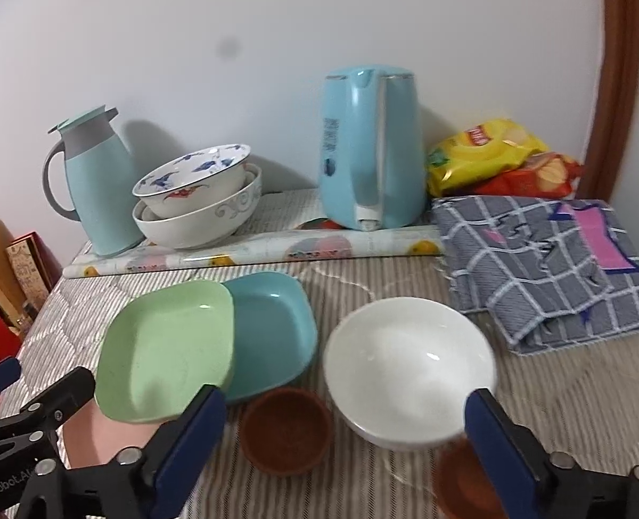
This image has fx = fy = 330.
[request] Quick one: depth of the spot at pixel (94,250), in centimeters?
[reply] 48.2 cm
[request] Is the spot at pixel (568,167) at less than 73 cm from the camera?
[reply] yes
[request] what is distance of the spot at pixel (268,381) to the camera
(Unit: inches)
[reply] 10.7 in
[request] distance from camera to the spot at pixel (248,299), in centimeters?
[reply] 34.5 cm
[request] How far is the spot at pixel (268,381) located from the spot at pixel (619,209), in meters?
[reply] 0.636 m
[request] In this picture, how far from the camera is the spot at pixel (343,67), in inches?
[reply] 16.8 in
